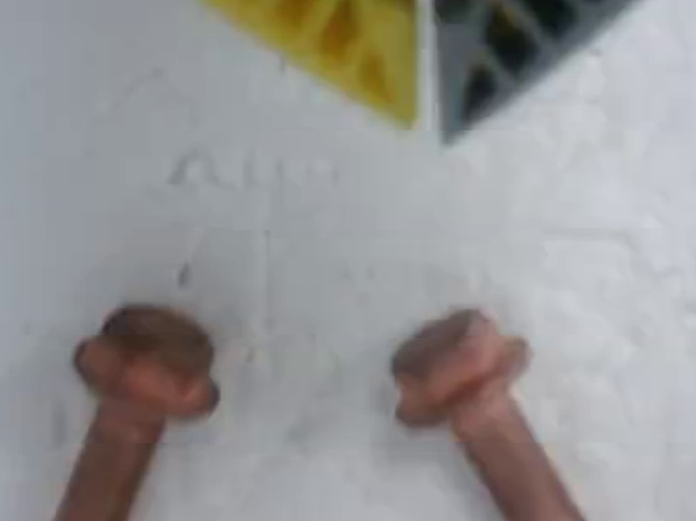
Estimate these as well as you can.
Looking through the camera, the surface at (600, 301) is about 17.3cm away.
The distance separating the surface at (600, 301) and the surface at (452, 271) is roughly 3.4cm.
Relative to the camera, the surface at (324, 296) sits at a depth of 17.8cm.
The range from the camera to the surface at (452, 271) is 17.6cm.
